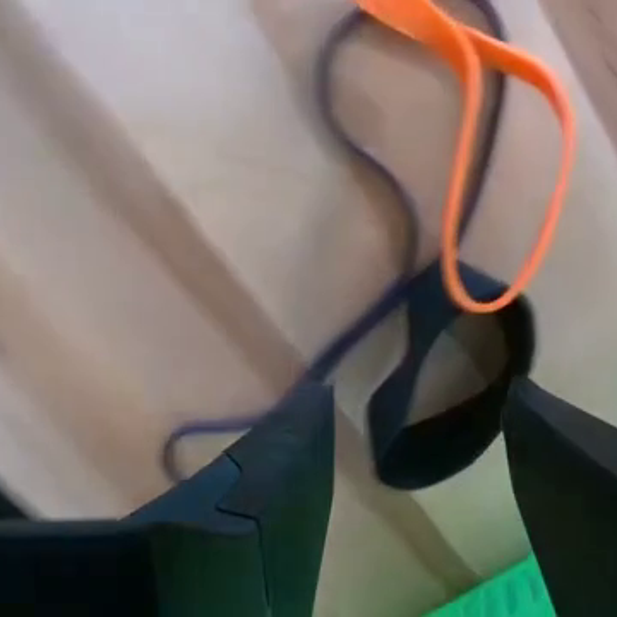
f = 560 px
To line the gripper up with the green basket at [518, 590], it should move 29 mm right and 69 mm down.
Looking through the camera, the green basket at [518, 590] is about 151 mm away.
